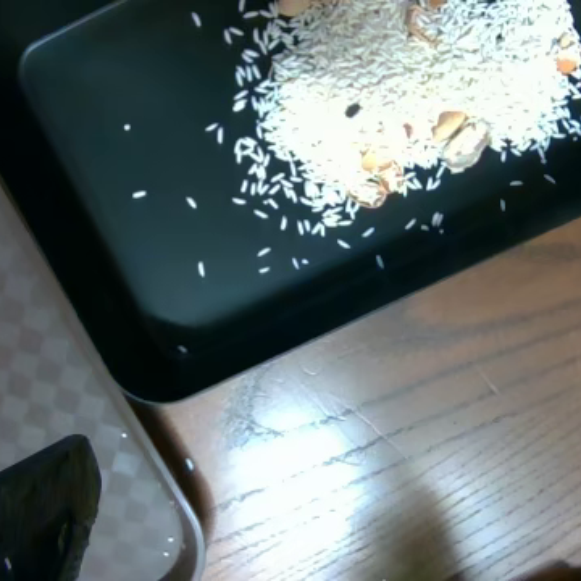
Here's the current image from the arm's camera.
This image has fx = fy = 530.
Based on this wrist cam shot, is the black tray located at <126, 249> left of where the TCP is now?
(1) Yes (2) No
1
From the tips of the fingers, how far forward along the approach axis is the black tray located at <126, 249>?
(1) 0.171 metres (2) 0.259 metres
1
